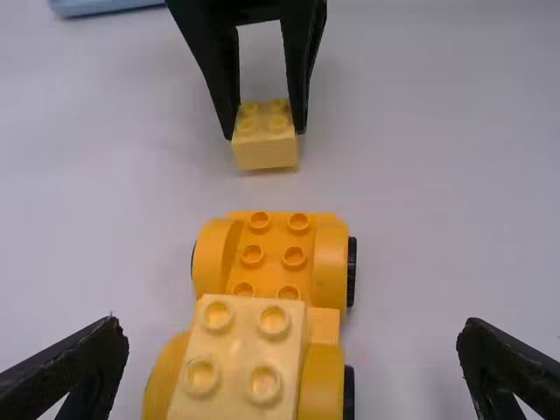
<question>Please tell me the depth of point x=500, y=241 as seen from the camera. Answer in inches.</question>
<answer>That's 5.9 in.</answer>
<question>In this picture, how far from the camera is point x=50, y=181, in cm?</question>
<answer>21.0 cm from the camera.</answer>
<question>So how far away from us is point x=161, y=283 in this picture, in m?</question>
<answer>Roughly 0.155 m from the viewpoint.</answer>
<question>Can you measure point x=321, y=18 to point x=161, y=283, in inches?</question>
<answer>I get 6.4 in.</answer>
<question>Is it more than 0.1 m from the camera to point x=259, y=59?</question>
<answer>yes</answer>
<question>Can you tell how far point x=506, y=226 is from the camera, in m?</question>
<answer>0.153 m from the camera.</answer>
